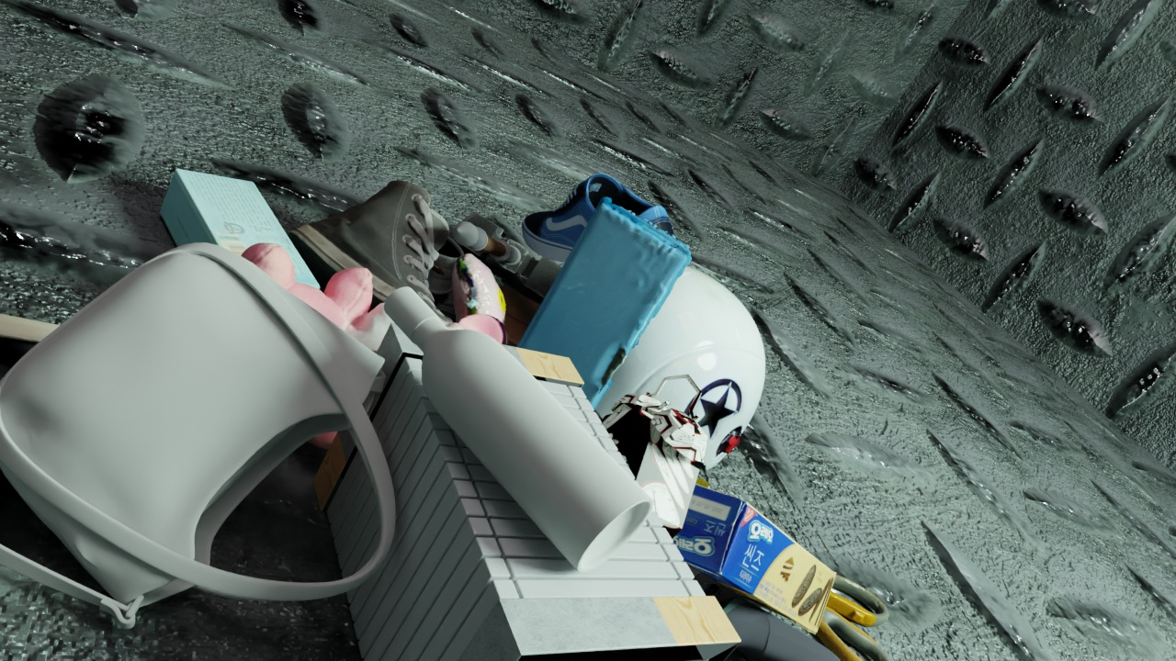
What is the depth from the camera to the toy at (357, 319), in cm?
64.0
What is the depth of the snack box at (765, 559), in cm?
65.8
